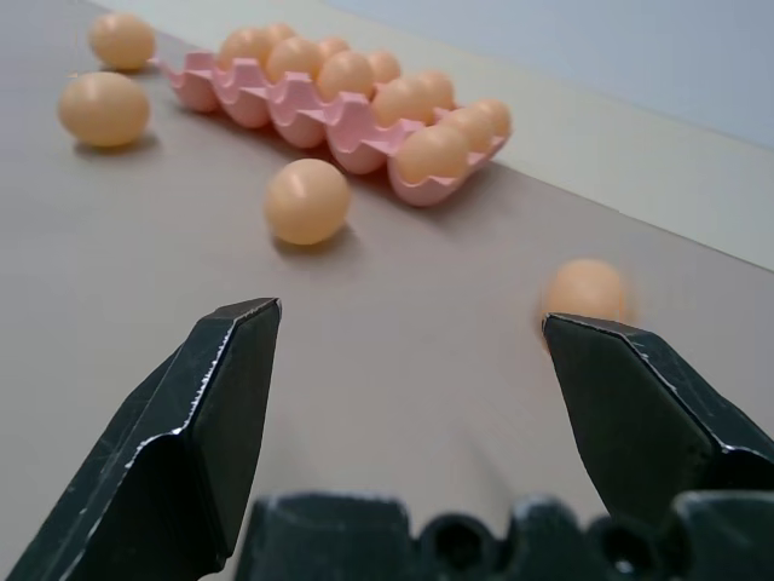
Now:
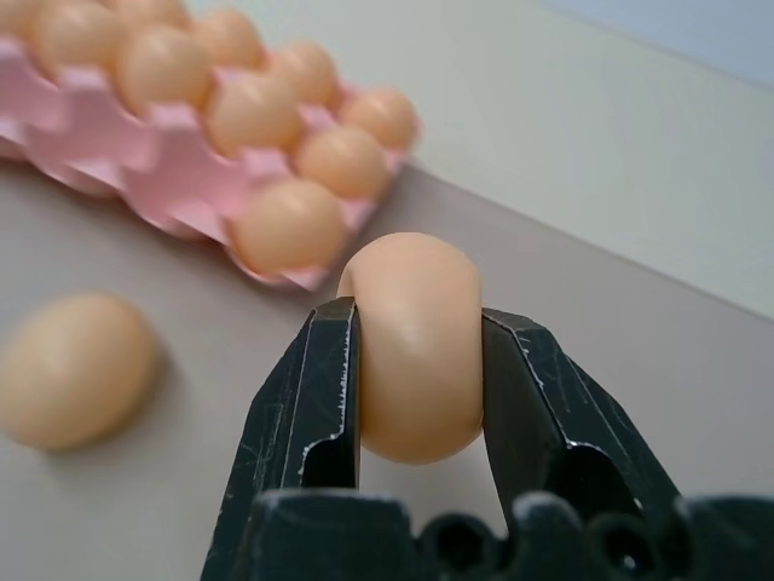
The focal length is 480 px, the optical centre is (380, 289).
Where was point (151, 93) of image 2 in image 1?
[338, 88]
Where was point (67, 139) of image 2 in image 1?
[284, 109]
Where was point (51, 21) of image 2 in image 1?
[277, 49]
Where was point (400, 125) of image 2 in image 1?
[502, 120]
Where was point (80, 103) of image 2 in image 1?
[294, 90]
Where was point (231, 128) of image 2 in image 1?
[390, 108]
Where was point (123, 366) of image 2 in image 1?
[341, 194]
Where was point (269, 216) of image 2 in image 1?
[419, 147]
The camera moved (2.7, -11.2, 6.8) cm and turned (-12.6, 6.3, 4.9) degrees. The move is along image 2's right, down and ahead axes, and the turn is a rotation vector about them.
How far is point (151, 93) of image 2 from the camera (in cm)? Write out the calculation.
In image 1: (338, 88)
Lens distortion: small
With the camera's turn undone = (338, 88) rotated by (12.6, -6.3, -4.9) degrees = (250, -49)
Shift in y = -49 - 93 = -142 px
Pixels from centre = -49 - 289 = -338 px
Depth = (focal length × move down - pixels from centre × move ahead) / shift = (480 × (-11.2) - (-338) × 6.8) / (-142) = (-5376 - (-2298.4)) / (-142) = -3077.6 / (-142) = 21.7 cm
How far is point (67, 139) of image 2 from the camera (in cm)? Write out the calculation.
In image 1: (284, 109)
Lens distortion: small
With the camera's turn undone = (284, 109) rotated by (12.6, -6.3, -4.9) degrees = (190, -20)
Shift in y = -20 - 139 = -159 px
Pixels from centre = -20 - 289 = -309 px
Depth = (focal length × move down - pixels from centre × move ahead) / shift = (480 × (-11.2) - (-309) × 6.8) / (-159) = (-5376 - (-2101.2)) / (-159) = -3274.8 / (-159) = 20.6 cm
